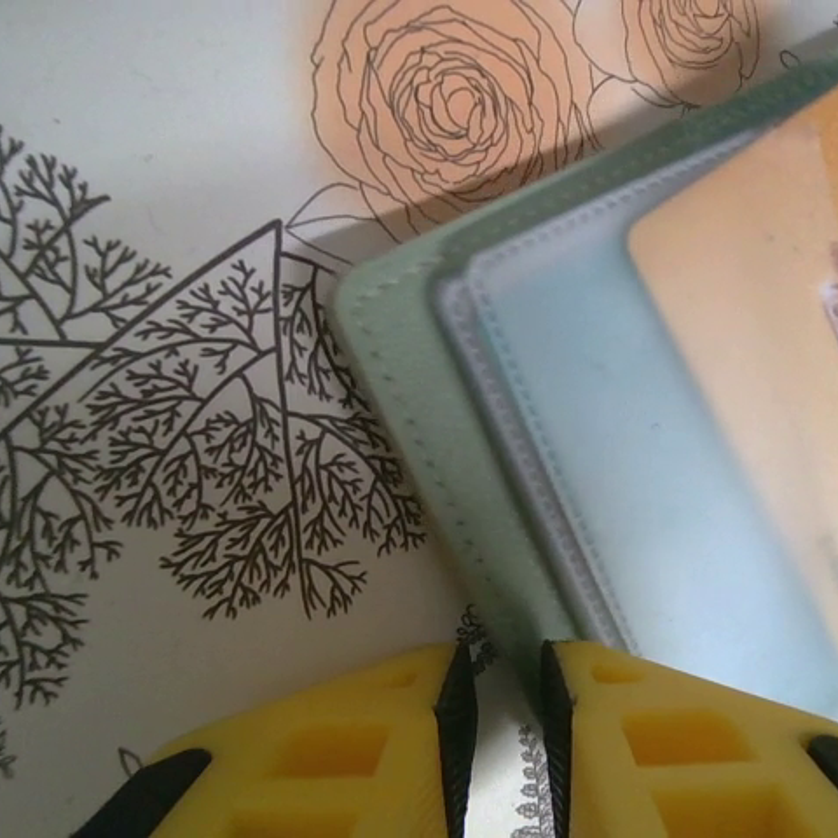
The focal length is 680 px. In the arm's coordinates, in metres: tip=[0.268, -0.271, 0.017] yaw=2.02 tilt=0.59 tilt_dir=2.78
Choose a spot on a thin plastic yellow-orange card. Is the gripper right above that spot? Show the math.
Thin plastic yellow-orange card: at (824, 330)
Going straight down, the gripper lands at: (505, 665)
Gap right in the picture ≈ 0.046 m
Gap up in the picture ≈ 0.047 m
Picture right, in the arm's axes = (cos(yaw), sin(yaw)) = (cos(2.02), sin(2.02)) = (-0.434, 0.901)
Picture up, in the arm's axes = (-sin(yaw), cos(yaw)) = (-0.901, -0.434)
Move = gap right * picture right + gap up * picture up = 0.046 * (-0.434, 0.901) + 0.047 * (-0.901, -0.434) = (-0.062, 0.021) m
New position = tip + move = (0.268, -0.271) + (-0.062, 0.021) = (0.206, -0.250) m
Distance to move = sqrt((-0.062)^2 + 0.021^2) = 0.065 m
Lined up (within 0.02 m)? 0.065 >= 0.02, so no
